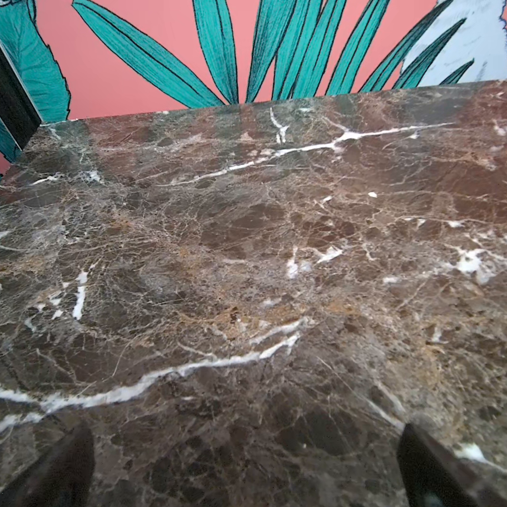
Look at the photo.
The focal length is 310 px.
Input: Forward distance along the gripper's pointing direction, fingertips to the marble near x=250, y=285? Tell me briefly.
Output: Still 0.121 m.
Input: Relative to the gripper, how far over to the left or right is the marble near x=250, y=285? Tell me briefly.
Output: Something like 0.007 m to the right.
